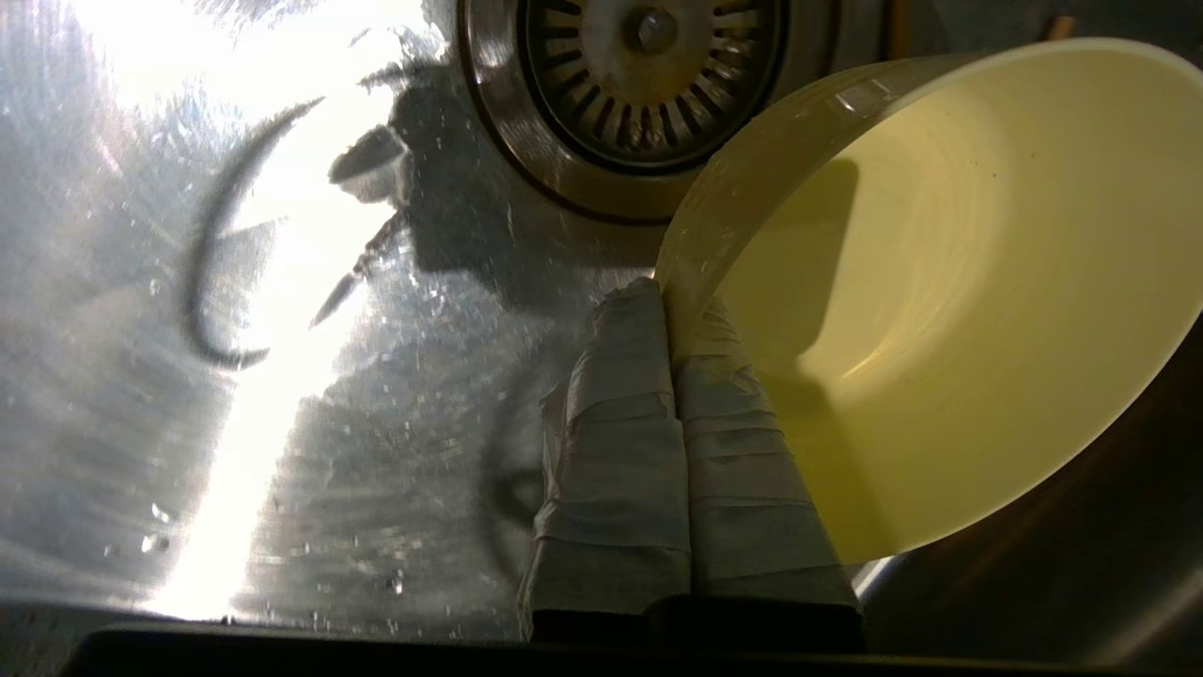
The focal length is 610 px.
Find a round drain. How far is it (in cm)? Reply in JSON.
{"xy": [649, 69], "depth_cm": 18.7}
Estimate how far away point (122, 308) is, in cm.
17.8
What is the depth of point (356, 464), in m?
0.219
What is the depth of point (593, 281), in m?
0.216
